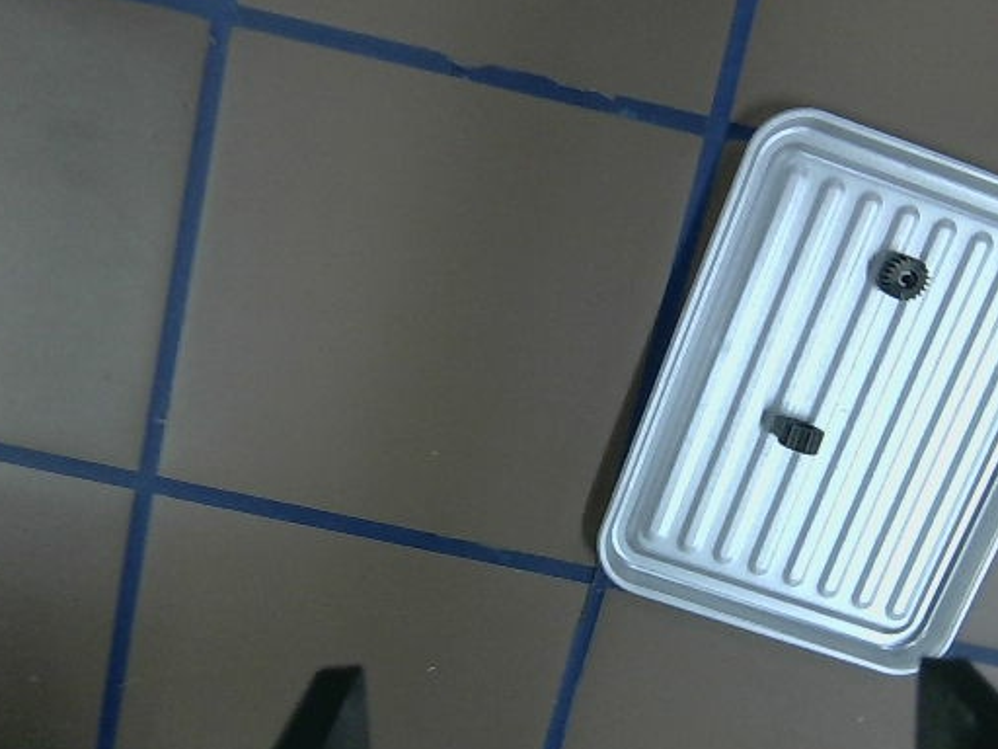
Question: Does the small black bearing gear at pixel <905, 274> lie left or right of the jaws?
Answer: right

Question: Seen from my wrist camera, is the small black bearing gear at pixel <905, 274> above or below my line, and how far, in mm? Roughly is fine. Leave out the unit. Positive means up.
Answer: +66

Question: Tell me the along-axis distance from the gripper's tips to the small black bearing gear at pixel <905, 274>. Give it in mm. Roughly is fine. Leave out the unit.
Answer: 295

